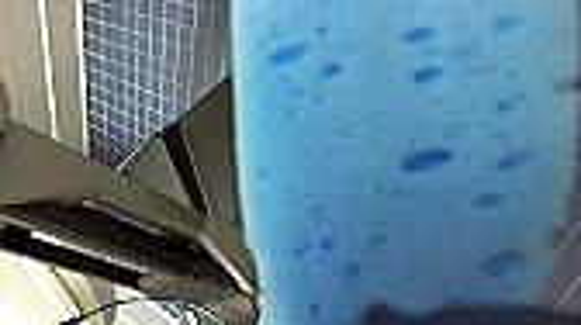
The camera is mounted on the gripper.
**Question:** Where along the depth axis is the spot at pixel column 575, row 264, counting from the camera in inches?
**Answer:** About 20.6 in

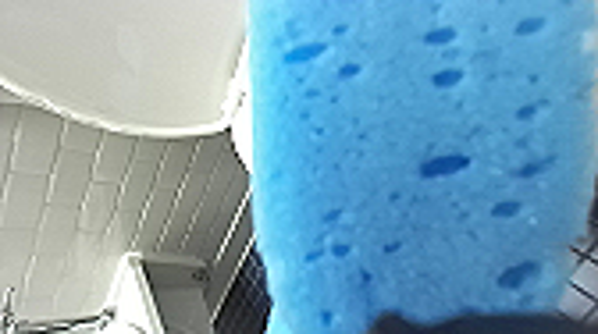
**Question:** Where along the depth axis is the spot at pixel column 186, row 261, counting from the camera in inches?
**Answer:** About 42.4 in

